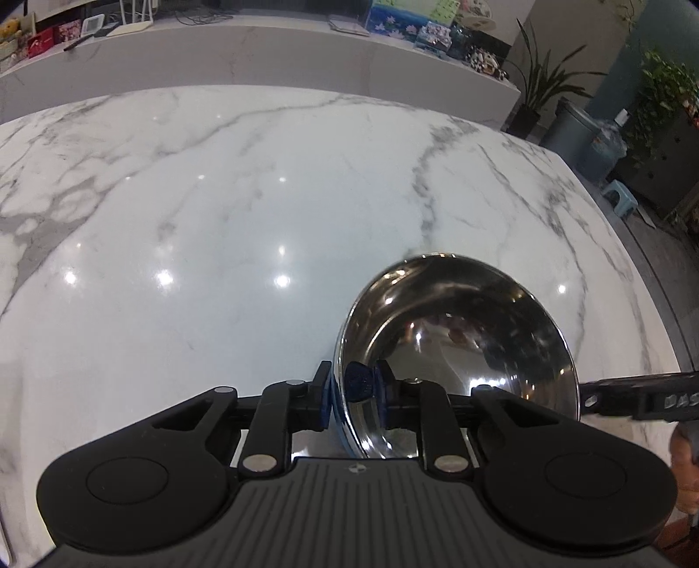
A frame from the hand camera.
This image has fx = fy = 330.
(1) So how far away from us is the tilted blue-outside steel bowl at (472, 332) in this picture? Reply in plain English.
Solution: The range from the camera to the tilted blue-outside steel bowl at (472, 332) is 0.177 metres.
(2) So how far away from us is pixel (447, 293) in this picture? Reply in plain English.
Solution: The range from the camera to pixel (447, 293) is 0.174 metres.
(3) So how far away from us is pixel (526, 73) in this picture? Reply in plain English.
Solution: The range from the camera to pixel (526, 73) is 1.251 metres.
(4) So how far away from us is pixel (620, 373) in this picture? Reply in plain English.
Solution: The range from the camera to pixel (620, 373) is 0.245 metres.
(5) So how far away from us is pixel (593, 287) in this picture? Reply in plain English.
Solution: The range from the camera to pixel (593, 287) is 0.305 metres.
